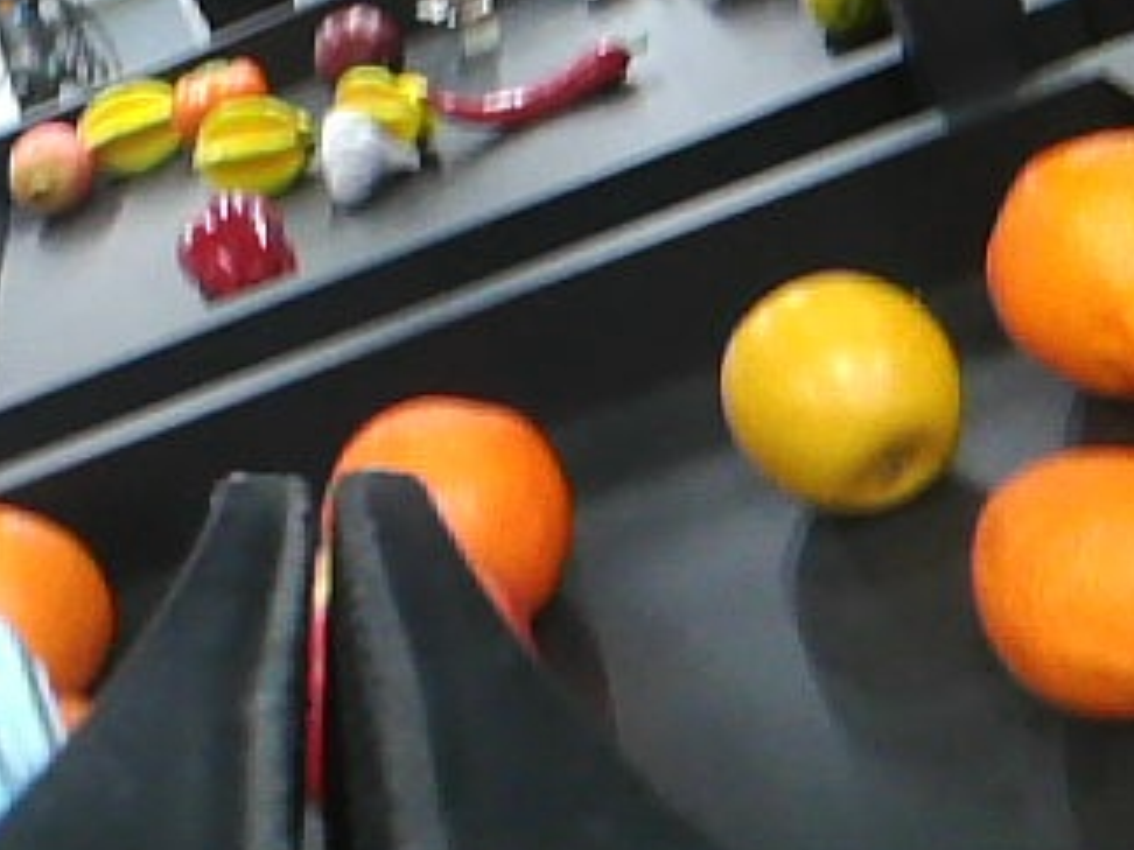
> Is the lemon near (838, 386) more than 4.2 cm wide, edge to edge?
yes
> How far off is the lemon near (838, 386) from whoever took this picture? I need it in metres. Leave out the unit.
0.608
